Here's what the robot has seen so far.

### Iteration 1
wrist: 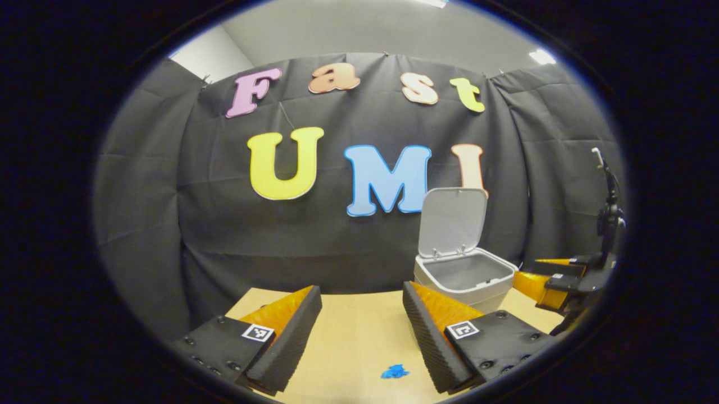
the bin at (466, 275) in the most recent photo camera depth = 46.5 centimeters

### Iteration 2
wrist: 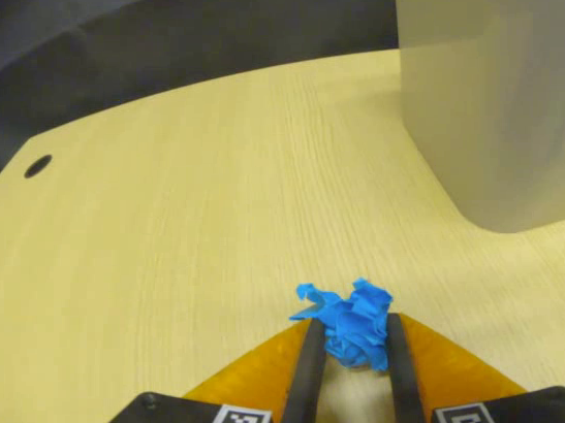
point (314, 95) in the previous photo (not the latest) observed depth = 72.6 centimeters
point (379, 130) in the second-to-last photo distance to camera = 77.2 centimeters
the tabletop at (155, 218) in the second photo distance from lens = 29.0 centimeters
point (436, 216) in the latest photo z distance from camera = 22.2 centimeters
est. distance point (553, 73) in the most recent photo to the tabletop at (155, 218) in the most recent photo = 31.3 centimeters
